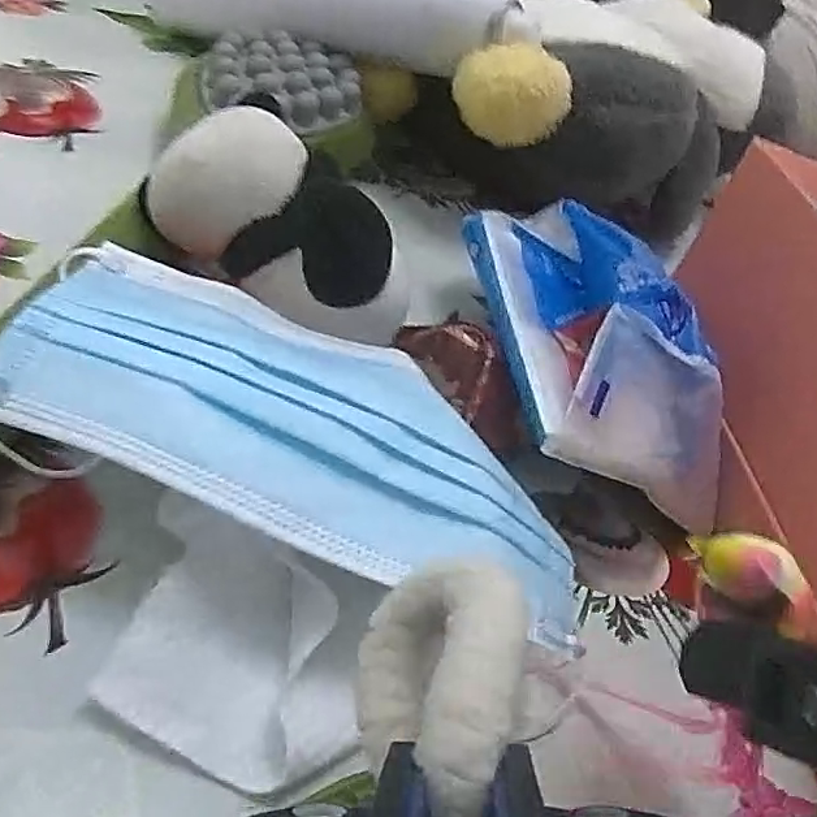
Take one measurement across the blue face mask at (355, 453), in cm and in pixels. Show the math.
Real size ≈ 16.9 cm
Edge pixels: (16, 315), (560, 537)
Size in pixels = sqrt((560 - 16)^2 + (537 - 315)^2) = 588 px
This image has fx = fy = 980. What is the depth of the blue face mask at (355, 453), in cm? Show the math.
Distance from the camera = focal length * real size / size in pixels = 980 * 16.9 / 588 = 28.2 cm
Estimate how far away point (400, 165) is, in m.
0.49
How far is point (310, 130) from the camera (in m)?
0.41
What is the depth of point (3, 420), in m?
0.23
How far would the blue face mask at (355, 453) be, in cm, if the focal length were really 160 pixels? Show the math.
Distance from the camera = focal length * real size / size in pixels = 160 * 16.9 / 588 = 4.6 cm
